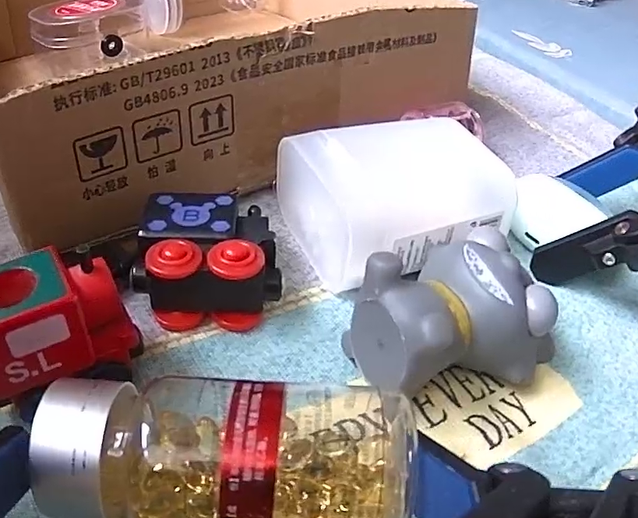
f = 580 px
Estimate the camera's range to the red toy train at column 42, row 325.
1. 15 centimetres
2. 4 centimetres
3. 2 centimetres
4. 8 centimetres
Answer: 1
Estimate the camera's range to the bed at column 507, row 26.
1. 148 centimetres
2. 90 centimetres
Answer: 2
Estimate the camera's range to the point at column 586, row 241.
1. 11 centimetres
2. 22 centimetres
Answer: 2
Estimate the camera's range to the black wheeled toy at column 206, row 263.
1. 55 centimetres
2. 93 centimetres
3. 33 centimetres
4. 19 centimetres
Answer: 4
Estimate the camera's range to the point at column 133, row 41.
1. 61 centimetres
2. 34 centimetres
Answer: 2
